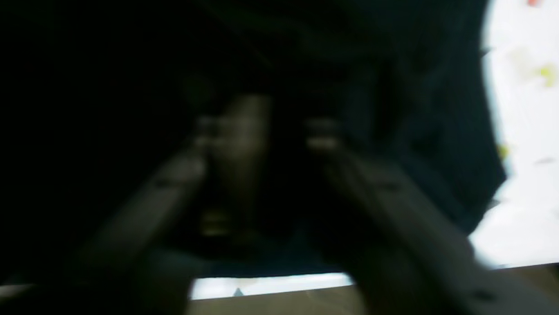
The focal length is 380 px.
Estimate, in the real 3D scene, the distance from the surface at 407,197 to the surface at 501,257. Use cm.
About 15.9 centimetres.

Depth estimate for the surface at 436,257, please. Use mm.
About 63 millimetres.

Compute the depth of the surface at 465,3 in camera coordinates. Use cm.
About 13.6 centimetres.

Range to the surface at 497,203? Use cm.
About 18.7 centimetres.

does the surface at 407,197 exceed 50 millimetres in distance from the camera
Yes.

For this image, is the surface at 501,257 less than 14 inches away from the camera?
Yes.

